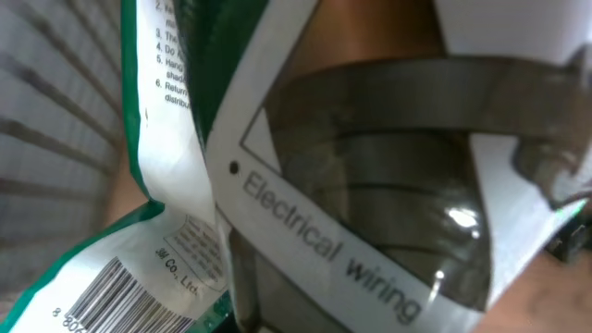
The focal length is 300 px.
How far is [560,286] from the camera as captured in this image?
19.63 inches

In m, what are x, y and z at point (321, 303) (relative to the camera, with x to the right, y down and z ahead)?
(0.005, 0.027, 0.059)

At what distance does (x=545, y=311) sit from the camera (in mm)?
485

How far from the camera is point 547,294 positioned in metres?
0.491

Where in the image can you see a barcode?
[103, 295]

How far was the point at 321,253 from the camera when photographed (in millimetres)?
60

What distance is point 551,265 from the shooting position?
1.650 ft

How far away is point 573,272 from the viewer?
1.668 ft

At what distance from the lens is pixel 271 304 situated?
0.063m

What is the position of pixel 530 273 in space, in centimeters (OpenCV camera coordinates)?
(38.5, 17.6, 49.3)

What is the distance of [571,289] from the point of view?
0.501m
